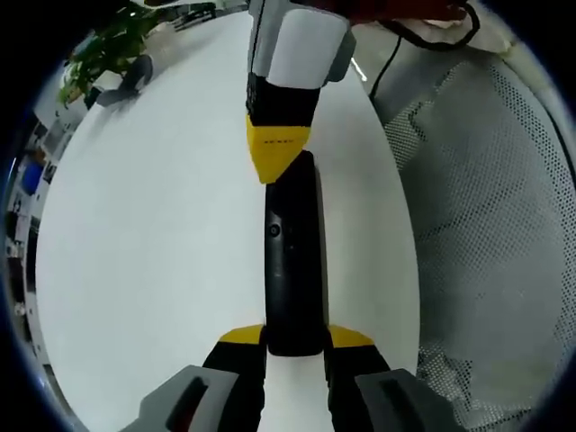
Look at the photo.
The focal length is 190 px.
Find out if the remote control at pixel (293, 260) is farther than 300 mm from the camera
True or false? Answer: False
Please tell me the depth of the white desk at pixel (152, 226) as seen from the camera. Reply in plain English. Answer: About 149 mm.
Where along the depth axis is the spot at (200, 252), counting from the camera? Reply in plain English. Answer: It's roughly 141 mm from the lens.
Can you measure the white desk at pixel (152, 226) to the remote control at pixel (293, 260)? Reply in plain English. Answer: Looks like 144 mm.
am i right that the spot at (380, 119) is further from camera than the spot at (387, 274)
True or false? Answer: True
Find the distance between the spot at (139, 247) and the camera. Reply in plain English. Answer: Around 144 mm.
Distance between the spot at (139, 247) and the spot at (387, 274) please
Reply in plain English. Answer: About 228 mm apart.
